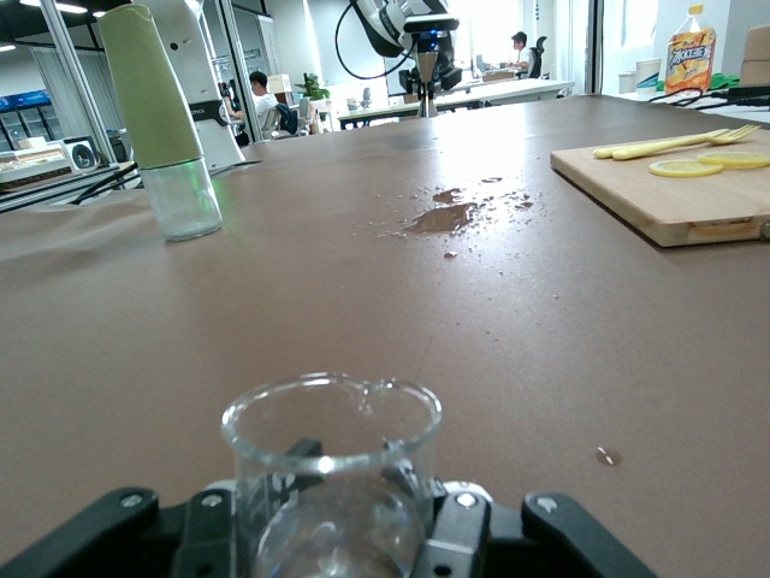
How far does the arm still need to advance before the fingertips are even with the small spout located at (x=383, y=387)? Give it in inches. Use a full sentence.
Ignoring sideways offset, the small spout located at (x=383, y=387) is ahead of the fingertips along the gripper's axis by 1.0 inches.
